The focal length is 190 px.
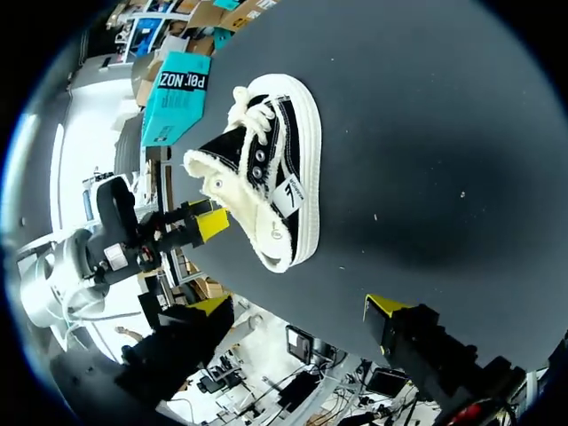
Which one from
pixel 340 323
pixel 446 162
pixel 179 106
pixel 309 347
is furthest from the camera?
pixel 309 347

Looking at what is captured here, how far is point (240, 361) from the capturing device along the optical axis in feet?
8.468

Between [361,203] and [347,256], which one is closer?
[361,203]

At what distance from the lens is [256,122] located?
15.9cm

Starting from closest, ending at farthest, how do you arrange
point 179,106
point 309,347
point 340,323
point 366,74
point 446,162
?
point 446,162 → point 366,74 → point 340,323 → point 179,106 → point 309,347

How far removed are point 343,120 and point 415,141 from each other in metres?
0.085

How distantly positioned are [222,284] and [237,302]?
1.769 m

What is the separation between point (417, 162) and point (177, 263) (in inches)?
61.13

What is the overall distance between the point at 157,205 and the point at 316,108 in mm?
1417

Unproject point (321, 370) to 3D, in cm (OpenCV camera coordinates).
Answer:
(16.5, 92.9, 93.1)

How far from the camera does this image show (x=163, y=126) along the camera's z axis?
37.9cm

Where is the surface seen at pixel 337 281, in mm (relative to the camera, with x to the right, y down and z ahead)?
(54, 72, 231)

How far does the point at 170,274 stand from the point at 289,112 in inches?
59.22

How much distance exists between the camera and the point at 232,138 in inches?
6.20

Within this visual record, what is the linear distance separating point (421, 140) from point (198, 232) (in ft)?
0.874

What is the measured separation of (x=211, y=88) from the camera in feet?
1.148

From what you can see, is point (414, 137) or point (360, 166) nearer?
point (414, 137)

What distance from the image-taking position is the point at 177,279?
4.036 feet

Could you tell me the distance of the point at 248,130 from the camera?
0.515 ft

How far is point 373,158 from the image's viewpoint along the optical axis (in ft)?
0.569

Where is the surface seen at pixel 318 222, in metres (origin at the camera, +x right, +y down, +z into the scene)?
(0.027, -0.005, 0.231)

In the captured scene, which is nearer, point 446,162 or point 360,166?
point 446,162

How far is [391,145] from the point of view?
0.157m
